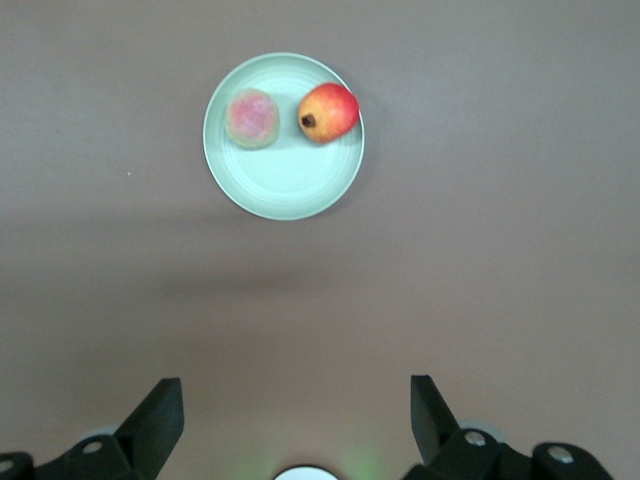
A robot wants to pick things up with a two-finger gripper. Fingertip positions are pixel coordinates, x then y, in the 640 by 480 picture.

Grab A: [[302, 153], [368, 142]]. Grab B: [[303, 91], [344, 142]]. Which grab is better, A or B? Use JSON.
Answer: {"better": "B", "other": "misses"}

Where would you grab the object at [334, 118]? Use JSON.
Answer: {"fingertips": [[295, 120], [362, 106]]}

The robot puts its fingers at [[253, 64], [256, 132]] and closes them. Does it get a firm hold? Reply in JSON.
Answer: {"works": false, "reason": "finger_hits_object"}

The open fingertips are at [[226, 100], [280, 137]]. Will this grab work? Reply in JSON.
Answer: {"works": true}

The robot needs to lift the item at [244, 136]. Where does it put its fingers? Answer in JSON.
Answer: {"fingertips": [[241, 151], [266, 87]]}

